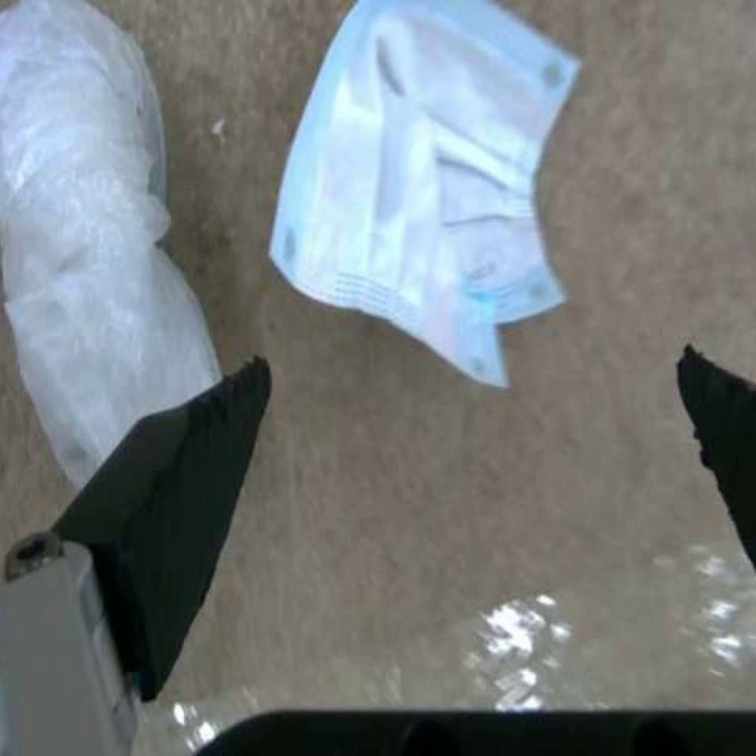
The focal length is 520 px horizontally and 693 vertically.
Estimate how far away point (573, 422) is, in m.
0.188
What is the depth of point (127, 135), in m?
0.156
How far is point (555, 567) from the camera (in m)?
0.181
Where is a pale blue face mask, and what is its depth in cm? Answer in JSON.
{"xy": [405, 222], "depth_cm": 18.2}
